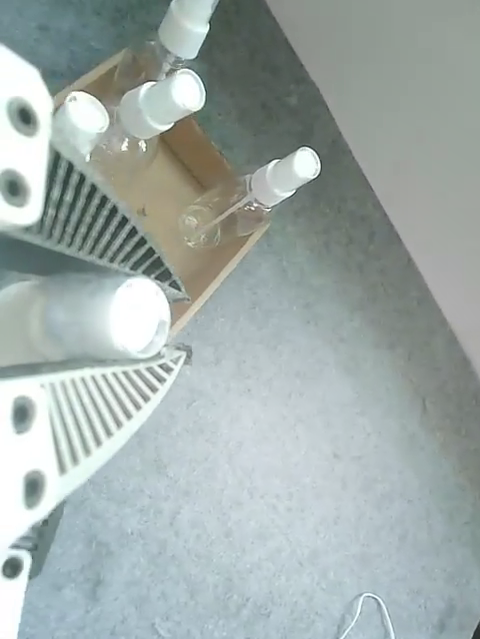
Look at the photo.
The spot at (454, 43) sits 34cm from the camera.
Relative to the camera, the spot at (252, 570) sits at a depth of 36cm.
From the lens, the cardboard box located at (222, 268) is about 33cm away.
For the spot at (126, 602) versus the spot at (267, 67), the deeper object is the spot at (267, 67).
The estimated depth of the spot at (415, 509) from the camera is 47cm.
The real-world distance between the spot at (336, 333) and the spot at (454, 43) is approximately 25cm.
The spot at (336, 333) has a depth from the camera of 43cm.
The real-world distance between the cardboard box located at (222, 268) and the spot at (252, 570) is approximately 24cm.
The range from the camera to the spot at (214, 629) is 34cm.
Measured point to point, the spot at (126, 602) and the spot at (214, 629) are 8cm apart.
